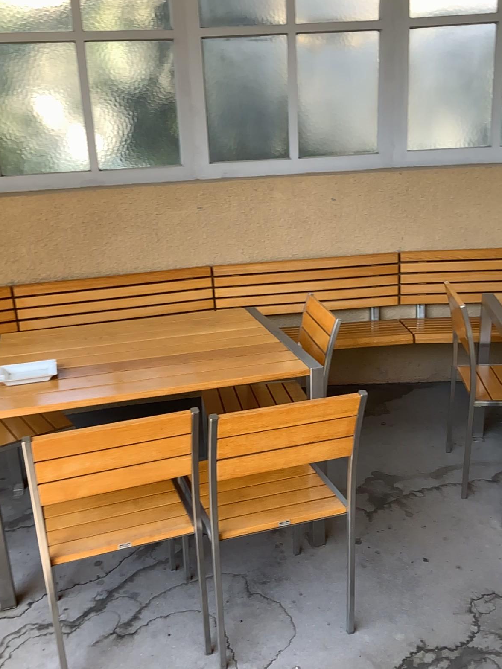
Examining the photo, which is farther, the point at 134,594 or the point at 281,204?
the point at 281,204

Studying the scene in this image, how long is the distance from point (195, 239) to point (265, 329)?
0.89 meters

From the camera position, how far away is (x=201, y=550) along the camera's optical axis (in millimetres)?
2282

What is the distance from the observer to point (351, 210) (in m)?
3.94

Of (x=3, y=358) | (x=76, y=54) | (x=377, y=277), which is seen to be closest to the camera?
(x=3, y=358)

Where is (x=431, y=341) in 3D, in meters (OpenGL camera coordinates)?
(0.98, -0.04, -3.71)

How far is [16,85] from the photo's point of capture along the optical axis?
3565 millimetres

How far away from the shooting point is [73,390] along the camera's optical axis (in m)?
2.29

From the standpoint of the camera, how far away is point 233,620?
7.29 ft

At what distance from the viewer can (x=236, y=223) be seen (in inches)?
153

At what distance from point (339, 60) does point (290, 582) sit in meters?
2.84

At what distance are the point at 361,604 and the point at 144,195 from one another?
7.99ft

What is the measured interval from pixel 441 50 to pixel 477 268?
122 centimetres

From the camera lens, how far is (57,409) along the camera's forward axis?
6.94ft

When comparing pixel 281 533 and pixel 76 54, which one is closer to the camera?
pixel 281 533

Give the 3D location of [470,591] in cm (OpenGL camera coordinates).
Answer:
(75, -88, -233)

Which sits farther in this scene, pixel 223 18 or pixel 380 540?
pixel 223 18

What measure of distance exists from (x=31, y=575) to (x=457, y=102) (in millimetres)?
3271

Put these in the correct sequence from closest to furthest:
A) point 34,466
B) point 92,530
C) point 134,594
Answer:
point 34,466 < point 92,530 < point 134,594

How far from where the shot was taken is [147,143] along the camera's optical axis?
12.6ft

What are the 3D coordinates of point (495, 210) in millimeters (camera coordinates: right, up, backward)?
(1390, 701, -3908)

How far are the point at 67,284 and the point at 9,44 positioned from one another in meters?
1.25

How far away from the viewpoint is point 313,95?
3.90 m
